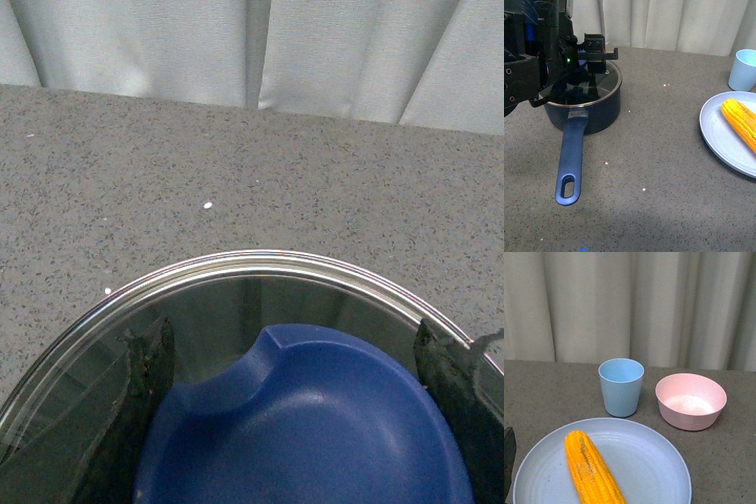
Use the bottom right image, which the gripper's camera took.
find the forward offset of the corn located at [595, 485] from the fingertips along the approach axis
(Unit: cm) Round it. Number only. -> 16
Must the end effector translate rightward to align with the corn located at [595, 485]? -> No.
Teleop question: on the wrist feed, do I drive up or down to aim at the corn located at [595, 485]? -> down
